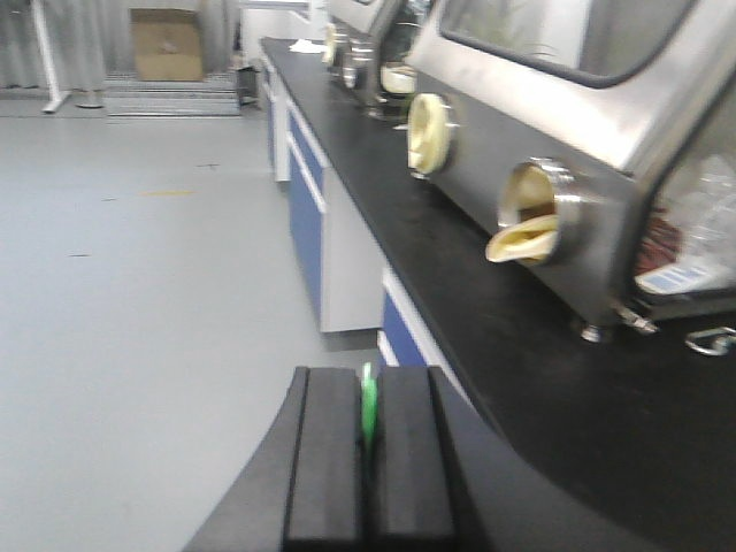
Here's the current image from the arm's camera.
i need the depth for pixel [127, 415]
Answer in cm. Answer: 156.6 cm
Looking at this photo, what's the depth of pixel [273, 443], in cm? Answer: 9.1 cm
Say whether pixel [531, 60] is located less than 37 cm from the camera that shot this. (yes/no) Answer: No
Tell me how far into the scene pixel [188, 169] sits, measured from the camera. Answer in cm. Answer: 331.0 cm
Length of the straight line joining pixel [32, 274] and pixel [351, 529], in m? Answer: 2.464 m
